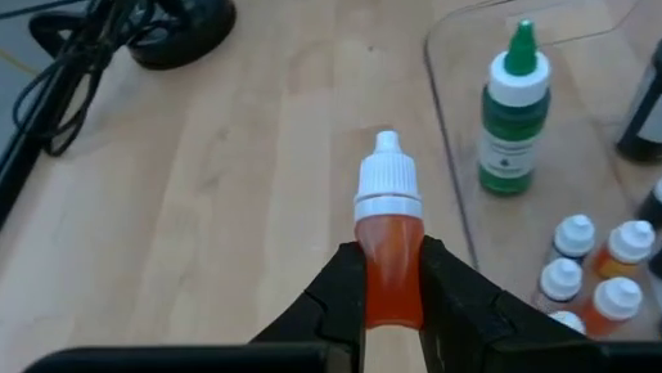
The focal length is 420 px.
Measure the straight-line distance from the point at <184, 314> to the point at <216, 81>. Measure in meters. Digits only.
0.232
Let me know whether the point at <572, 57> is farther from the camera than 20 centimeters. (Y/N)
Y
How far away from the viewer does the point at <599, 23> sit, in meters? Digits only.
0.334
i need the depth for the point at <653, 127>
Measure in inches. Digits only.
9.2
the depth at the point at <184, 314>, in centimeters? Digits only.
29.2
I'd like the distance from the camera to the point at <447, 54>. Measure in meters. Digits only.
0.359
